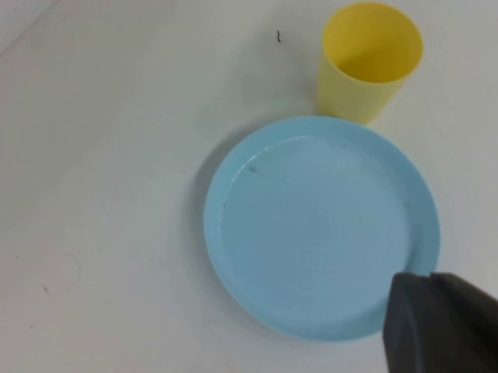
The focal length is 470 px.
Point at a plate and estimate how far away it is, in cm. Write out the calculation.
Location: (319, 226)
Edges: (246, 310), (390, 142)
Size in the image = √((390 − 246)² + (310 − 142)²) = 221 px
True size ≈ 19.4 cm
Distance = focal length × true size / size in the image = 470 × 19.4 / 221 = 41.3 cm
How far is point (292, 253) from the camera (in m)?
0.390
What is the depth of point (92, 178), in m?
0.428
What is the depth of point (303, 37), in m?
0.494
